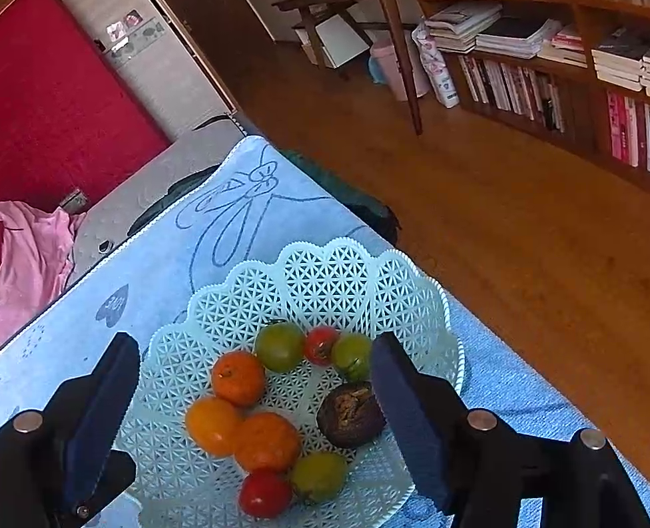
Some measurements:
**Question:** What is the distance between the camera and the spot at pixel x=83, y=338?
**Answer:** I'd say 45.0 centimetres.

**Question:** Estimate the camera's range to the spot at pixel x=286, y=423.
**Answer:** It's about 22.0 centimetres away.

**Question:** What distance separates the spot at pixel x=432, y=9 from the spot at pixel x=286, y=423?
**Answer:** Straight line: 172.2 centimetres.

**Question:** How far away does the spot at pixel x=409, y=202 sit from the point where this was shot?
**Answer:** About 148.9 centimetres.

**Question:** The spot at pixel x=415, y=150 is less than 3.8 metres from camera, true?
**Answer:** yep

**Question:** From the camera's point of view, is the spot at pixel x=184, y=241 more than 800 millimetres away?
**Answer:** nope

